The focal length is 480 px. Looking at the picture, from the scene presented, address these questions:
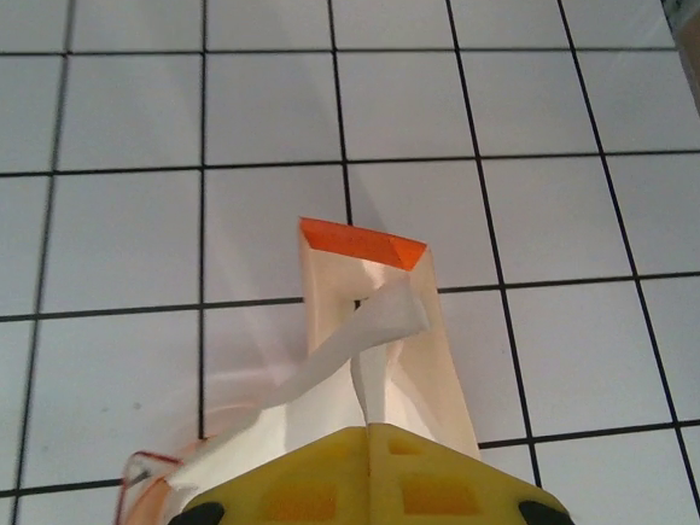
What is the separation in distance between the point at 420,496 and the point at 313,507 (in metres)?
0.016

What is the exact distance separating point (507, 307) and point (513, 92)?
0.177m

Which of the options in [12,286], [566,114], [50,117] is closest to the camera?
[12,286]

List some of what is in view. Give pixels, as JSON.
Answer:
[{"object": "cream paper filter", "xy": [388, 344]}]

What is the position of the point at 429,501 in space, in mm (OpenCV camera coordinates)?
(12, 36, 70)

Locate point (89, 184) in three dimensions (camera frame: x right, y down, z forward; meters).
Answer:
(-0.176, -0.053, 0.326)

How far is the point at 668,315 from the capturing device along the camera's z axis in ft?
1.066

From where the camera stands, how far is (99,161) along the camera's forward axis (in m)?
0.332

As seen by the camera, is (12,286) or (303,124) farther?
(303,124)

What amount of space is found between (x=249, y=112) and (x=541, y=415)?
29.0 cm

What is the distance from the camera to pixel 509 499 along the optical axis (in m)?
0.061

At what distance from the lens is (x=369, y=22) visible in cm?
39.0

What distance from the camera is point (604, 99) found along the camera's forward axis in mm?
383

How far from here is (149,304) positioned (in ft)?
0.990

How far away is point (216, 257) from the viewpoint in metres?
0.315

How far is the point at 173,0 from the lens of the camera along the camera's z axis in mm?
382

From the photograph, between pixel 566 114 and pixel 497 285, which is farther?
pixel 566 114

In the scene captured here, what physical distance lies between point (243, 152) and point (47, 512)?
0.817 feet
